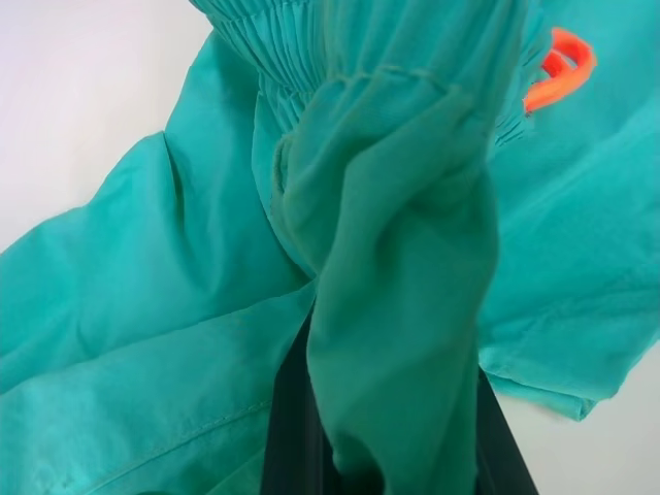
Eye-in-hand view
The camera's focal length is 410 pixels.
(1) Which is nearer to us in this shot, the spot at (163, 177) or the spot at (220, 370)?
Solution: The spot at (220, 370)
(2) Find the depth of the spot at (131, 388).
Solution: Approximately 0.101 m
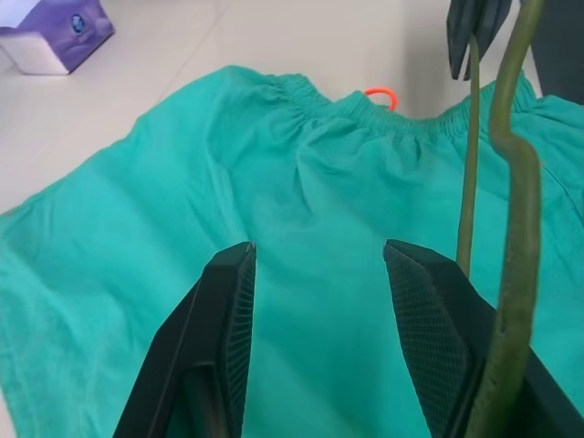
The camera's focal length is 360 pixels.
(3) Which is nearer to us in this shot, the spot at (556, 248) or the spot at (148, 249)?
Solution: The spot at (556, 248)
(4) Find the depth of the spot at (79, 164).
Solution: Approximately 0.344 m
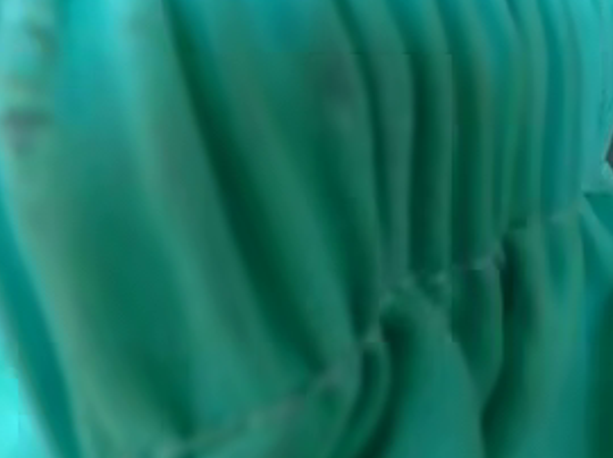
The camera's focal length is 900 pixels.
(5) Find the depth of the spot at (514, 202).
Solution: Approximately 0.073 m
